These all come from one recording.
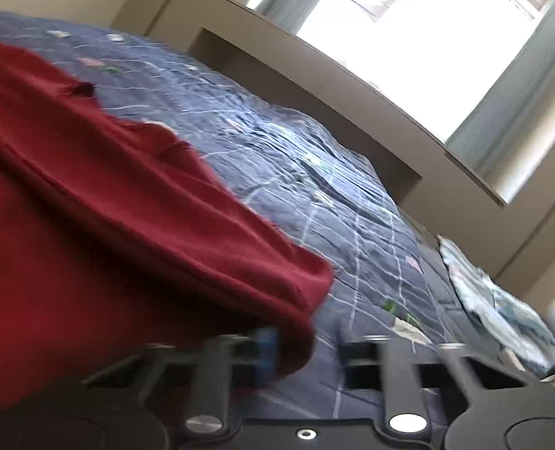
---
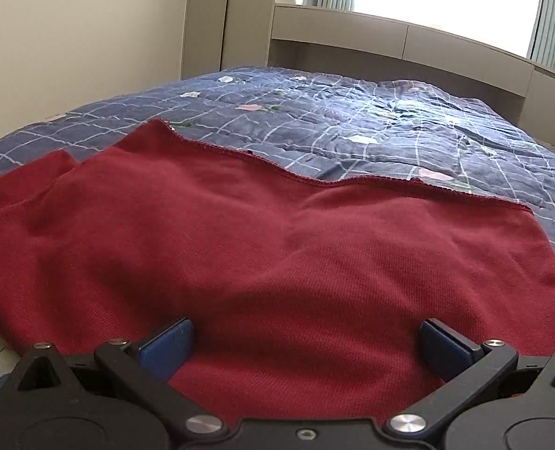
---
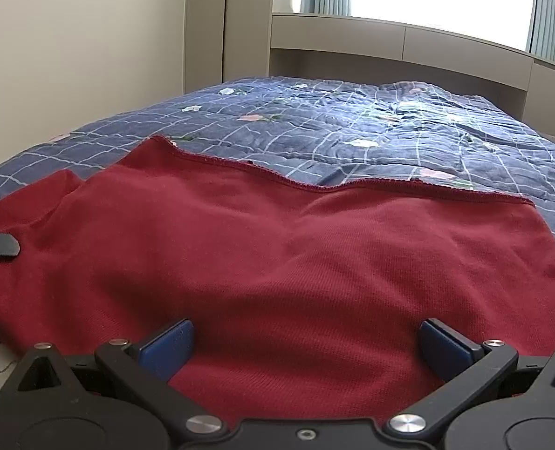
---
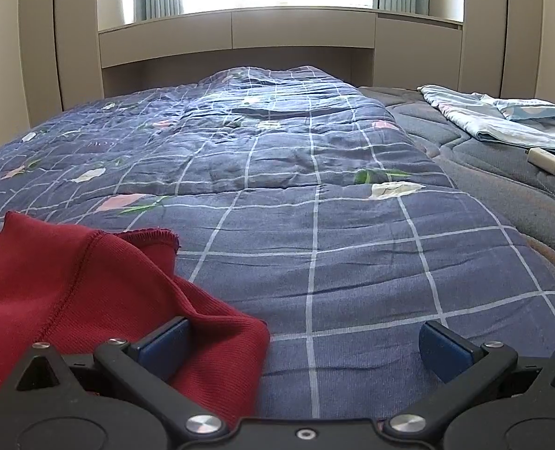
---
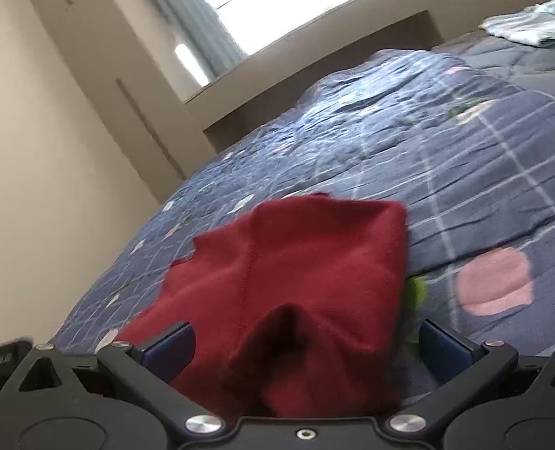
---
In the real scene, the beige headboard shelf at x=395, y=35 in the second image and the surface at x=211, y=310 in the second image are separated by 1.8 m, point to point.
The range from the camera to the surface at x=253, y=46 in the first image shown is 1.6 m.
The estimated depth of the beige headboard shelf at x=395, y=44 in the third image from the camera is 1.5 m.
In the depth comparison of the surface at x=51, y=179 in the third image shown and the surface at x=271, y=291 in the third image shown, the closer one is the surface at x=271, y=291 in the third image shown.
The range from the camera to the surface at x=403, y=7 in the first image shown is 1.9 m.
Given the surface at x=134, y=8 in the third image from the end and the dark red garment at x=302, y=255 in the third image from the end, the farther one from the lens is the surface at x=134, y=8 in the third image from the end.
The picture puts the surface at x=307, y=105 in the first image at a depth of 1.7 m.
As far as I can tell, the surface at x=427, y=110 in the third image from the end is 0.8 m from the camera.
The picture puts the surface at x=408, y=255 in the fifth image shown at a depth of 0.2 m.
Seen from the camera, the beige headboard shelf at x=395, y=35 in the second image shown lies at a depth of 1.5 m.
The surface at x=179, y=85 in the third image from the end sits 1.9 m from the camera.
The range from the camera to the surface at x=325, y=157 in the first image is 0.8 m.
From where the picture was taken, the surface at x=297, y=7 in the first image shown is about 1.8 m away.
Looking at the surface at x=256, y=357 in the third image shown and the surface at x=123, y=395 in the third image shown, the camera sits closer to the surface at x=123, y=395 in the third image shown.
